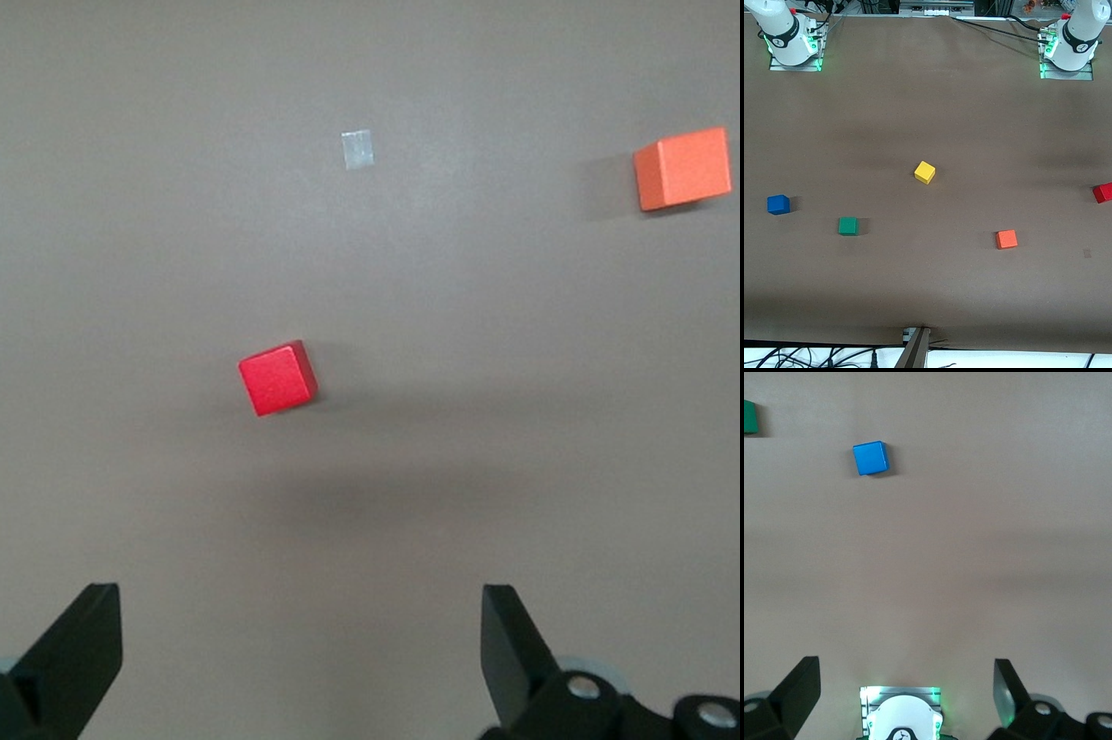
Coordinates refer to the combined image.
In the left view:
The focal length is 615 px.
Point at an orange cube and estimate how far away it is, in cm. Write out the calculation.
Location: (682, 170)
Opposite edges: (676, 136), (690, 203)
Apparent size = sqrt((690 - 676)^2 + (203 - 136)^2) = 68 px
Real size: about 5.1 cm
Depth = focal length * real size / apparent size = 615 * 5.1 / 68 = 46.1 cm
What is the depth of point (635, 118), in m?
0.49
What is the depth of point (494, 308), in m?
0.53
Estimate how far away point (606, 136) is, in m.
0.50
